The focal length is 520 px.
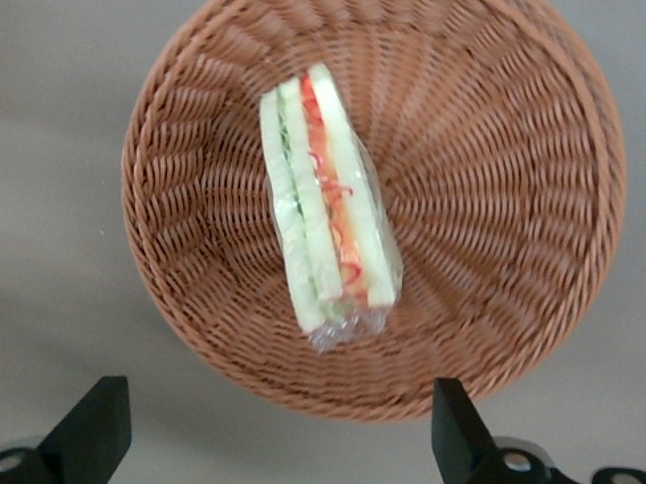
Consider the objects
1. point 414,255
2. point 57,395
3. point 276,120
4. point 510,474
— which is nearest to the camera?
point 510,474

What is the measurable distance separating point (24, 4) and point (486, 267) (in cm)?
34.9

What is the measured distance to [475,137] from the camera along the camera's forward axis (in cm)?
31.6

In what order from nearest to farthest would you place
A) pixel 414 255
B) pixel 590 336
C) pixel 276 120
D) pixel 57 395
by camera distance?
pixel 276 120 → pixel 414 255 → pixel 590 336 → pixel 57 395

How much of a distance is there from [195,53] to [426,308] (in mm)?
225

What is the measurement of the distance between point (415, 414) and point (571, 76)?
229 millimetres

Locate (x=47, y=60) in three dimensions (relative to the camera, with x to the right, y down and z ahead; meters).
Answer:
(-0.183, -0.121, 0.334)

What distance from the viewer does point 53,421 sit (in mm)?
440

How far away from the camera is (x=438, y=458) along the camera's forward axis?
0.460ft

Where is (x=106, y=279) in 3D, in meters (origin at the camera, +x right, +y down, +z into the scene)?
(-0.163, 0.028, 0.389)

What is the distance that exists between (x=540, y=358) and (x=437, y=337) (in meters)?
0.070

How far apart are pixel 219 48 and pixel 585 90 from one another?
200 millimetres

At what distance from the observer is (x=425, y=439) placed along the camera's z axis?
0.423 meters

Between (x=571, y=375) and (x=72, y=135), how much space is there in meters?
0.404

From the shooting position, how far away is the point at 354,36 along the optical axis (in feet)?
1.001

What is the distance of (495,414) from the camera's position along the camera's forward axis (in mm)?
410

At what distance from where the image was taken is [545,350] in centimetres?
32.2

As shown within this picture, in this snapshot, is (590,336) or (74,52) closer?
(74,52)

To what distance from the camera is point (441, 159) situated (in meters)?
0.322

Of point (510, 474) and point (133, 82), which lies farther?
point (133, 82)

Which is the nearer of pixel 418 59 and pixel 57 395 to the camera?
pixel 418 59

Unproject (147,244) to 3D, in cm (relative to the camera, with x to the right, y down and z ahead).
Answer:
(-10.8, 0.1, 31.7)

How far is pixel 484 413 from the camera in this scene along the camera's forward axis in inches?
16.17
